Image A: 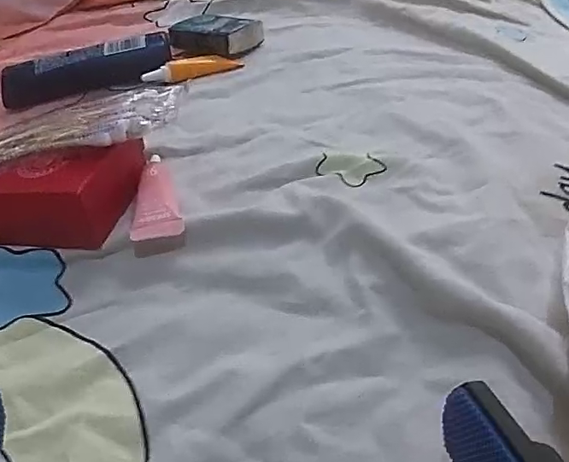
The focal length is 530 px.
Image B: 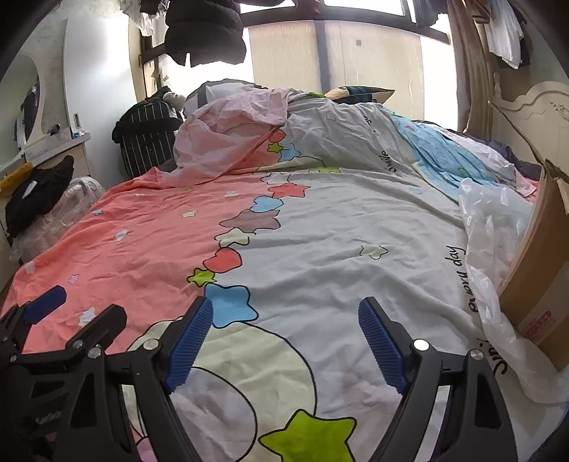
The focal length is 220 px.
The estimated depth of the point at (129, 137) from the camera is 72.6cm.
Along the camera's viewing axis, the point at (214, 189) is 45.0cm out.
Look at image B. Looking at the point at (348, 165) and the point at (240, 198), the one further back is the point at (348, 165).
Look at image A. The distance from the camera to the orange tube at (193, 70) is 36.1cm.
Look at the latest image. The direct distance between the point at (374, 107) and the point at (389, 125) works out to 8.5cm.
